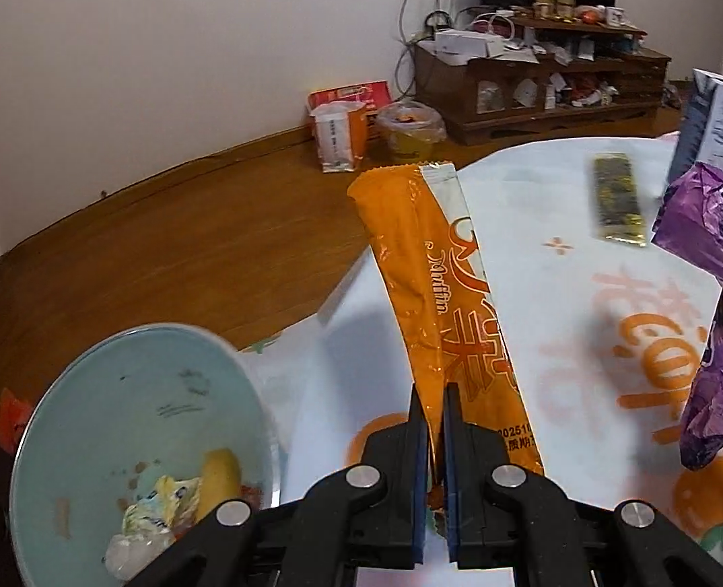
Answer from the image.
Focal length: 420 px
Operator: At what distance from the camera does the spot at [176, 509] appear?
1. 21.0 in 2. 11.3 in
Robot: 2.
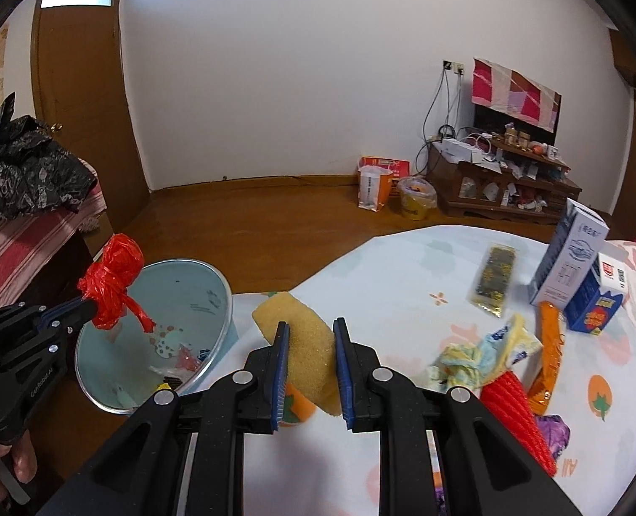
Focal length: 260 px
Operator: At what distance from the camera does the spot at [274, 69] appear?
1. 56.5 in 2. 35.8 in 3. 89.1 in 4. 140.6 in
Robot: 1.
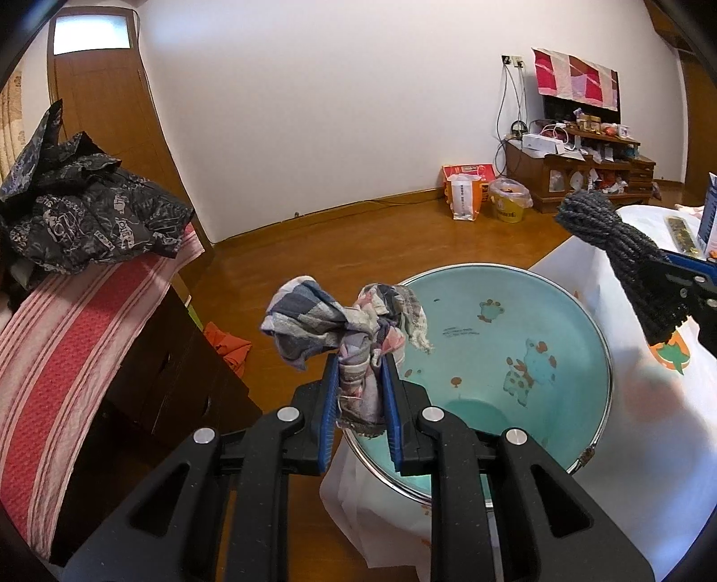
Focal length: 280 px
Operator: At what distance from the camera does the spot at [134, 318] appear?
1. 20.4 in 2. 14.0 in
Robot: 2.
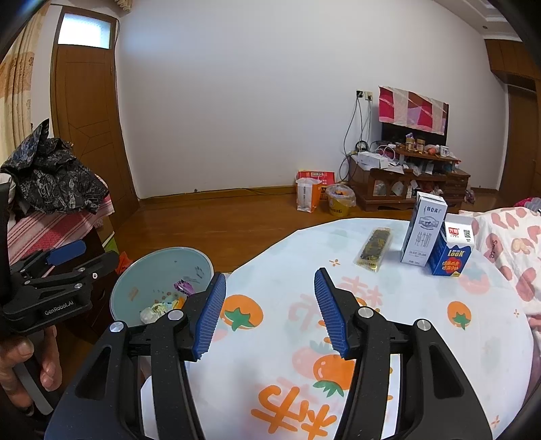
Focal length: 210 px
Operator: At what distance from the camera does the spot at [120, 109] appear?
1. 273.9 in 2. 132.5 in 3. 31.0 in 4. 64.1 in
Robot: 4.
